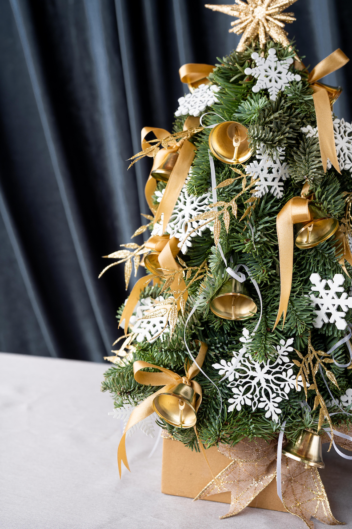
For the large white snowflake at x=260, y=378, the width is 8 cm.
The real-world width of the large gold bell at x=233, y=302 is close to 4 cm.
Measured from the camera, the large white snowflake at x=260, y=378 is 47 cm away.
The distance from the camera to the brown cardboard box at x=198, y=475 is 51 cm.
